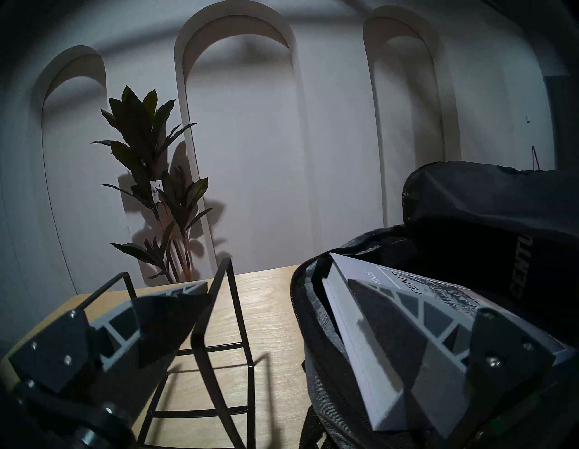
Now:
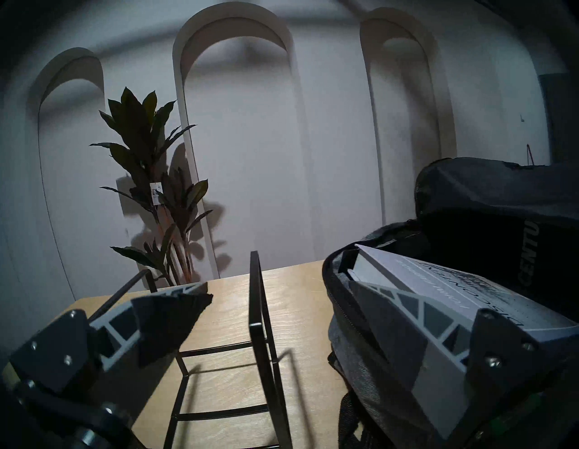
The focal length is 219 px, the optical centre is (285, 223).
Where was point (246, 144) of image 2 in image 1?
[247, 142]
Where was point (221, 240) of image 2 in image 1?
[222, 238]
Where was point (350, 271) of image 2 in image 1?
[324, 280]
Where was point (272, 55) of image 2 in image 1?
[274, 53]
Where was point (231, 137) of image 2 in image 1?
[232, 136]
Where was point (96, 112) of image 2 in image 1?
[97, 110]
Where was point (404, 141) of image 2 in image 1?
[407, 141]
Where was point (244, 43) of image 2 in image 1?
[246, 41]
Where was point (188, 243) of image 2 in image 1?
[187, 241]
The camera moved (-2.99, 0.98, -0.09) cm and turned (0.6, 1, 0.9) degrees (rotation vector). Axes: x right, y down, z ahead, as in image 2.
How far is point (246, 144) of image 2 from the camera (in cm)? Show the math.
In image 1: (247, 142)
Lens distortion: small
With the camera's turn undone = (247, 142) rotated by (-0.6, -1, -0.9) degrees = (242, 145)
Parallax in x = 242 - 246 = -4 px, too small to triangulate
Estimated depth: about 155.9 cm
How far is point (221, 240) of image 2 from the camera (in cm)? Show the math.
In image 1: (222, 238)
Lens distortion: small
With the camera's turn undone = (222, 238) rotated by (-0.6, -1, -0.9) degrees = (218, 241)
Parallax in x = 218 - 221 = -3 px, too small to triangulate
Estimated depth: about 165.2 cm
